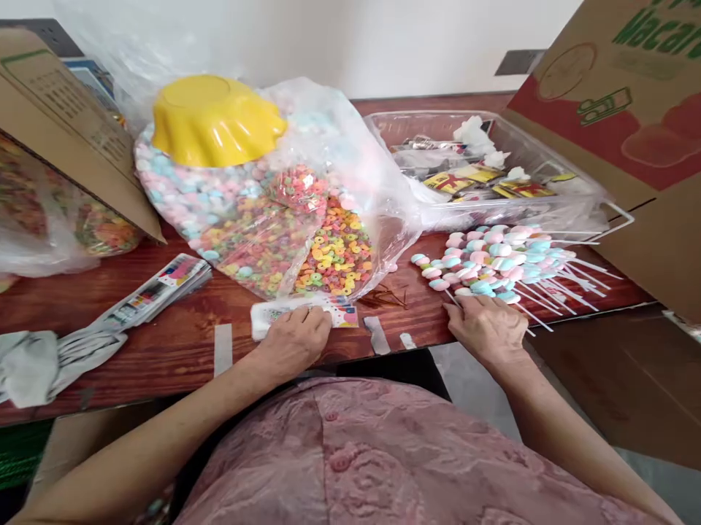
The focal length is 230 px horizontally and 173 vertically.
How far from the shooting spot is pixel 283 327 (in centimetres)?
28.1

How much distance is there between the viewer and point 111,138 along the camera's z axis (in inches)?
15.15

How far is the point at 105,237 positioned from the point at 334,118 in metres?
0.512

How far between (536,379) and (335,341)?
256 millimetres

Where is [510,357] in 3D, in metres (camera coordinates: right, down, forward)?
(0.198, 0.157, 0.297)

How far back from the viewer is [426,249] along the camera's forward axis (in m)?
0.475

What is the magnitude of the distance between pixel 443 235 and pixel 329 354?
383 millimetres

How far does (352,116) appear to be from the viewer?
469 millimetres

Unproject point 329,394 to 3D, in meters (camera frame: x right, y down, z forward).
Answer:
(-0.026, 0.212, 0.272)

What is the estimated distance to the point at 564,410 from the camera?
267 mm

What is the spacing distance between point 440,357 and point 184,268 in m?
0.981

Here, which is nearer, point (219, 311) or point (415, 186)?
point (219, 311)

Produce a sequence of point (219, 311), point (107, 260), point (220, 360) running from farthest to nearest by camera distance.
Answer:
point (107, 260)
point (219, 311)
point (220, 360)

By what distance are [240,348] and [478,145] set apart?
79.0 cm

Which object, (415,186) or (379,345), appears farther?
(415,186)

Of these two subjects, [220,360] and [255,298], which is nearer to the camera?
[220,360]

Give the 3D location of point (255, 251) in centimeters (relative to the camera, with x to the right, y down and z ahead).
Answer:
(-17.1, -2.6, 39.9)

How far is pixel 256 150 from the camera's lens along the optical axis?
1.311 feet

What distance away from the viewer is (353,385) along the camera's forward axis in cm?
30.2

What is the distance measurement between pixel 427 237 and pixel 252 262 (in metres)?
0.352

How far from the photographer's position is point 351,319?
0.348 metres

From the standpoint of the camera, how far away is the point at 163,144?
1.300 ft

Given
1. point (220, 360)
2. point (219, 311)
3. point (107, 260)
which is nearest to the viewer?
point (220, 360)
